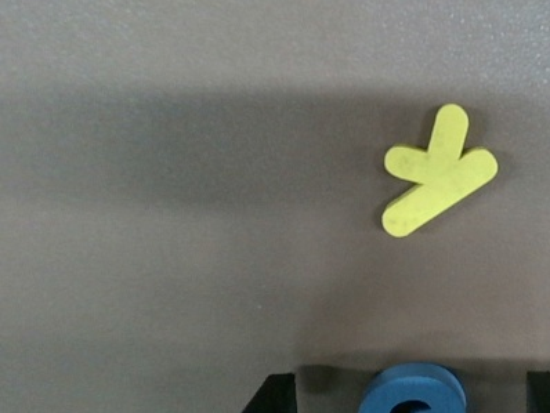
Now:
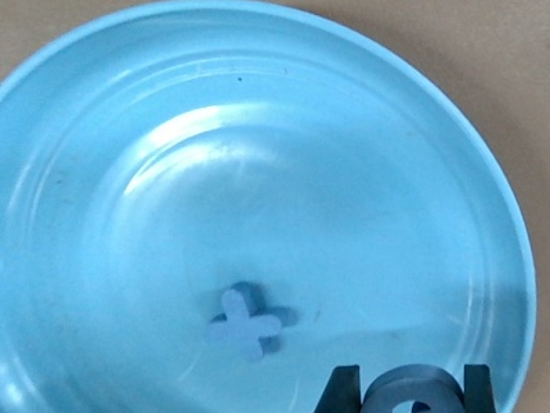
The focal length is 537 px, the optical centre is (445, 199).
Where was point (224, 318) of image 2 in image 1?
out of view
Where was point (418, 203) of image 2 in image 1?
out of view
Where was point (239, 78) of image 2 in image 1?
out of view
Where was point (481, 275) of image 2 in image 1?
out of view
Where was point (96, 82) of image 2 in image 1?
out of view
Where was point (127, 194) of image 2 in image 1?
out of view
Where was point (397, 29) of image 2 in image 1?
out of view
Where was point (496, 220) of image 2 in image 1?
out of view
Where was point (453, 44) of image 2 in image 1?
out of view
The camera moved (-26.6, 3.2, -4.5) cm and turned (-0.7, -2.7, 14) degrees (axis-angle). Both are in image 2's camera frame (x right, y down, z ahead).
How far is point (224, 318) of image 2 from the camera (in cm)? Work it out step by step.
Same point in image 1: out of view, so can't triangulate
Depth by eye ≈ 19.9 cm
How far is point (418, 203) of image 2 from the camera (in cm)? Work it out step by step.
Same point in image 1: out of view, so can't triangulate
Depth by eye ≈ 19.1 cm
